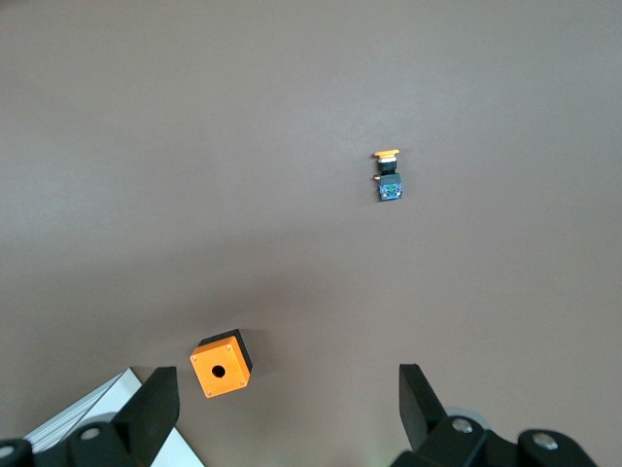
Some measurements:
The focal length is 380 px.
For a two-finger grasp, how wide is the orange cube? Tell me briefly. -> Somewhere near 0.087 m.
